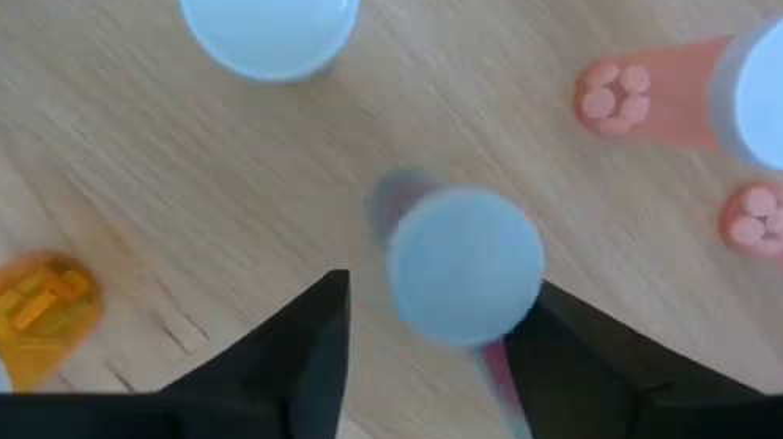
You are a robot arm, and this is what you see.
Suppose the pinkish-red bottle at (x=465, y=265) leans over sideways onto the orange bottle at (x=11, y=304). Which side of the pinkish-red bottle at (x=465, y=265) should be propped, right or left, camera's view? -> left
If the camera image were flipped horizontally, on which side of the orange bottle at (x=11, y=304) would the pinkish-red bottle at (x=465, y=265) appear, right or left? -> left
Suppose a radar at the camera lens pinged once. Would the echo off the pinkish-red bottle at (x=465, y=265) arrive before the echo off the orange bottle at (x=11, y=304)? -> yes
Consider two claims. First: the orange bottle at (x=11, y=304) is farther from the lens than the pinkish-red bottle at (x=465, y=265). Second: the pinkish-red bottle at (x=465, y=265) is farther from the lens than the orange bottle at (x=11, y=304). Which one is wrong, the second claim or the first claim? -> the second claim
